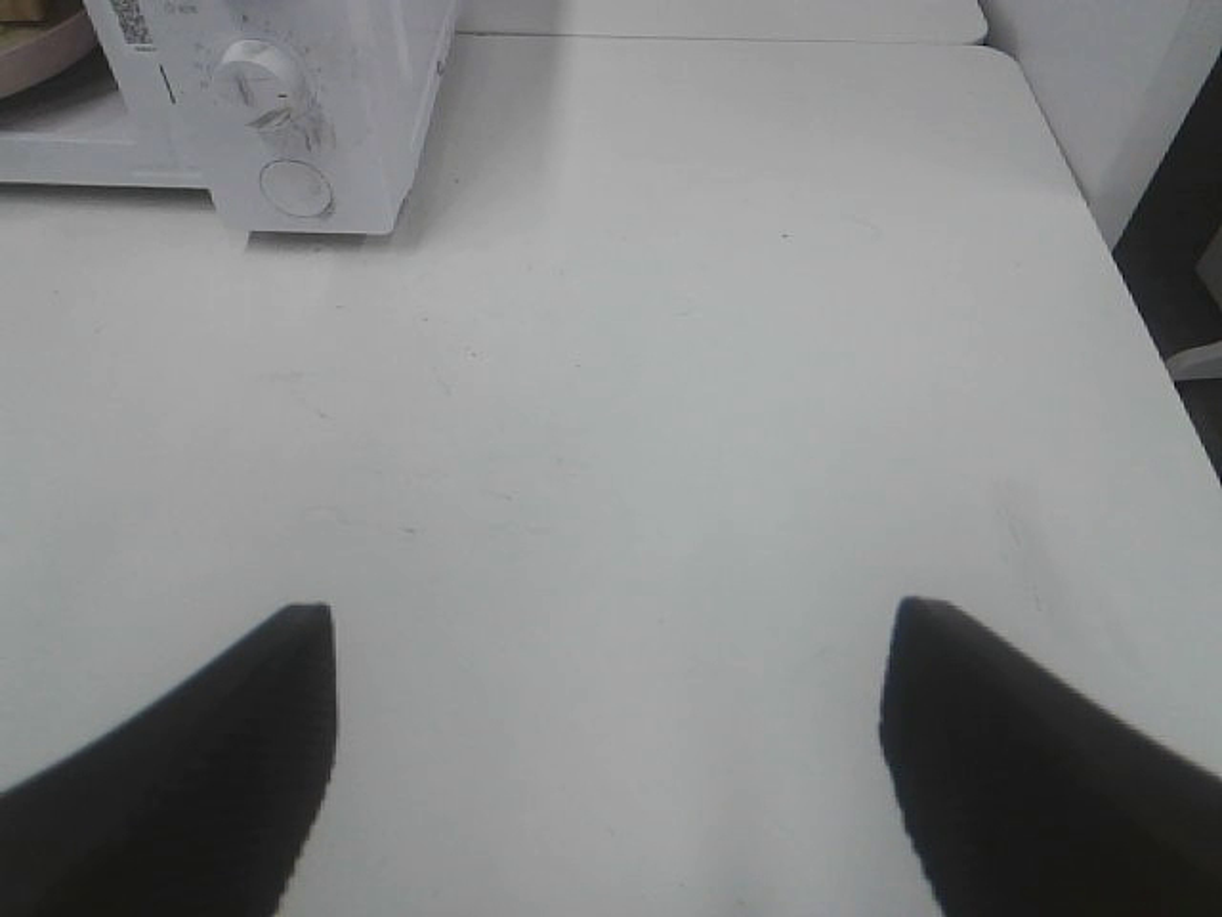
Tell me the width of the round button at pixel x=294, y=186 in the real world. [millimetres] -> I'd estimate 36 millimetres.
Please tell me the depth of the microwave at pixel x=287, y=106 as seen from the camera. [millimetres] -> Close to 445 millimetres.
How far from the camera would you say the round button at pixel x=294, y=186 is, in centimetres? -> The depth is 49.8 centimetres.
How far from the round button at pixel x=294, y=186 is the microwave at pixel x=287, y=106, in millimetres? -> 60 millimetres or so.
